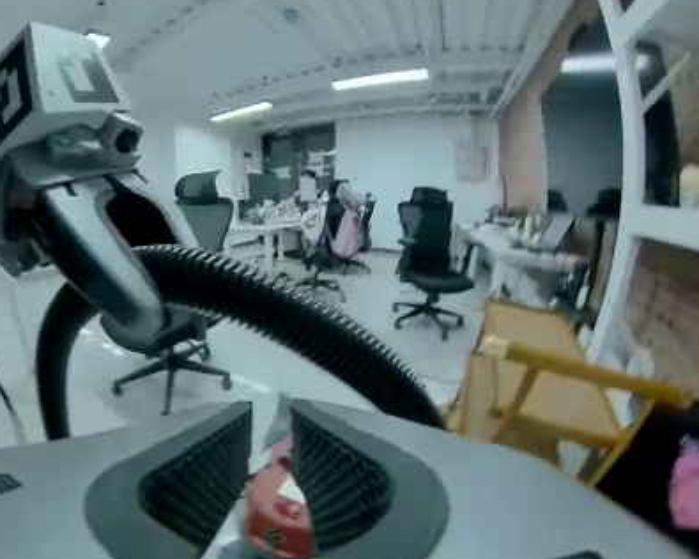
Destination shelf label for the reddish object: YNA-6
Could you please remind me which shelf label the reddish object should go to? The reddish object should go to the shelf labelled YNA-6.
How far off is the point located at <276, 501> from whoever took this picture? Measure in metres. Use a full sentence. Measured from the camera, the point located at <276, 501> is 0.45m away.
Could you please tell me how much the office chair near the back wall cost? Sorry, the photo can't show its price.
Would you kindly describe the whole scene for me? This is an indoor workspace with office chairs, cluttered desks and long ceiling lights. Gripper jaws are at the bottom of the view, with a reddish object between them. A wooden-framed chair and white shelving stand on the right.
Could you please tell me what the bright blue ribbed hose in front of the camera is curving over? The ribbed hose is actually black rather than bright blue, and it arches over the floor of the room.
